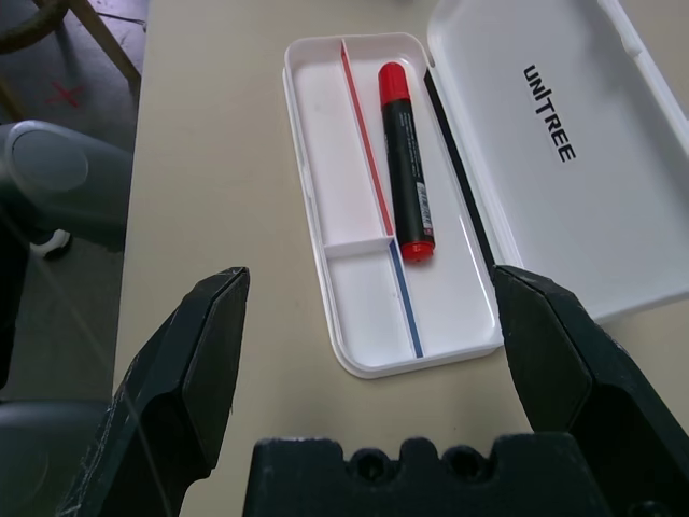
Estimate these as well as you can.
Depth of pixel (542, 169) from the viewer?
20 centimetres
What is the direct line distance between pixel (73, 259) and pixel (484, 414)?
101 centimetres
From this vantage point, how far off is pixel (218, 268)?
21 centimetres
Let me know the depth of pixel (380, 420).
19 centimetres
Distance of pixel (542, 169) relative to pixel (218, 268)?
16 centimetres
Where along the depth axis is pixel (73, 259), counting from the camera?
96 centimetres
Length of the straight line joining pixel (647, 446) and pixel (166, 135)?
25 centimetres
